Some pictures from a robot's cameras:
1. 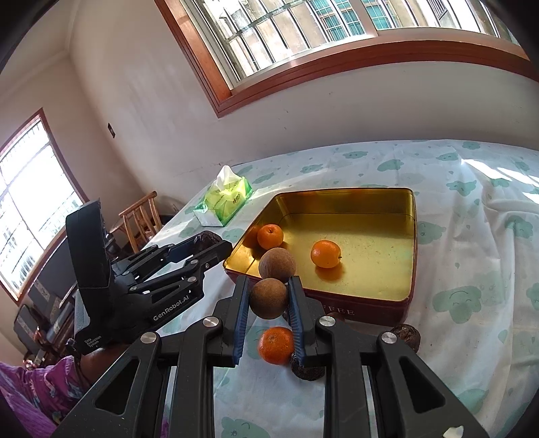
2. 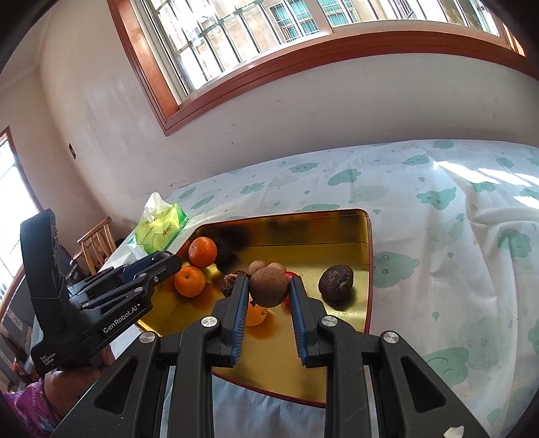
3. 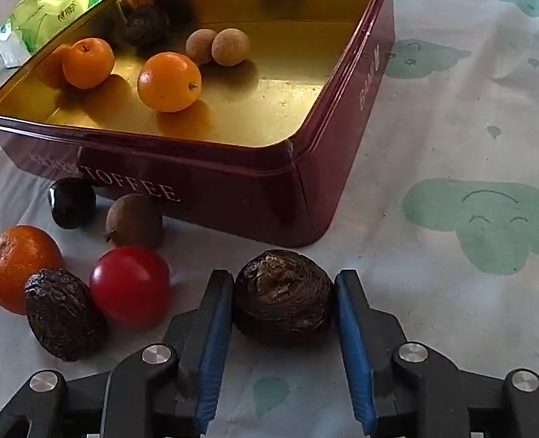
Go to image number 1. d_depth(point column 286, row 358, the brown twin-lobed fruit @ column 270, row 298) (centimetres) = 7
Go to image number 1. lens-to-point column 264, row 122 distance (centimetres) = 79
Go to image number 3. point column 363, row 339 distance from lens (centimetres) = 9
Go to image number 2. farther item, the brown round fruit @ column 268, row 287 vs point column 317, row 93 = point column 317, row 93
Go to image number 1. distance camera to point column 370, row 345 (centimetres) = 6
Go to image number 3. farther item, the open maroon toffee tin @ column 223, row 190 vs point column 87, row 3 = point column 87, row 3
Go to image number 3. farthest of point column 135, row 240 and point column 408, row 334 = point column 135, row 240
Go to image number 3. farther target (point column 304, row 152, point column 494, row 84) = point column 494, row 84
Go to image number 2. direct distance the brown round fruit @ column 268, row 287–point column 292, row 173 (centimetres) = 37
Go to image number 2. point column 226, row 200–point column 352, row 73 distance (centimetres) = 47
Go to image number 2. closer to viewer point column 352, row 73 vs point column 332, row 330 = point column 332, row 330
